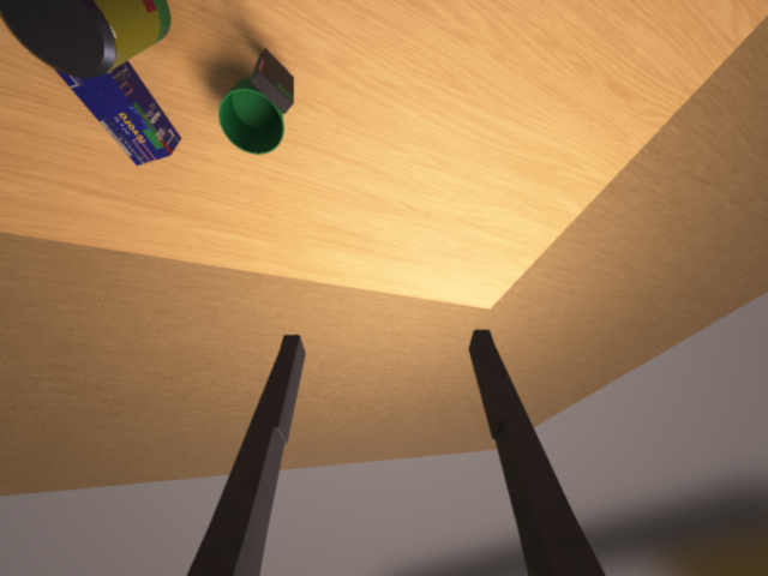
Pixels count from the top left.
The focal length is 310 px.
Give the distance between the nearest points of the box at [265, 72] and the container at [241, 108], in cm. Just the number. 0.8
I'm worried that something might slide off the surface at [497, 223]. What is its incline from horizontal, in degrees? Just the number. 0
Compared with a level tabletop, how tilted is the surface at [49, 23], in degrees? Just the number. 0
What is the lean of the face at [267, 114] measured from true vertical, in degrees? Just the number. 90
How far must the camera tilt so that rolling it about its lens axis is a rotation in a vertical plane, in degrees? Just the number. 42
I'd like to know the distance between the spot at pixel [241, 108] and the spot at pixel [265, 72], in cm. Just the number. 10.0
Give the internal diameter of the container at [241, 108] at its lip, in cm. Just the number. 5.6
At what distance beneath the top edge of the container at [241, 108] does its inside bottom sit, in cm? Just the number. 5.5
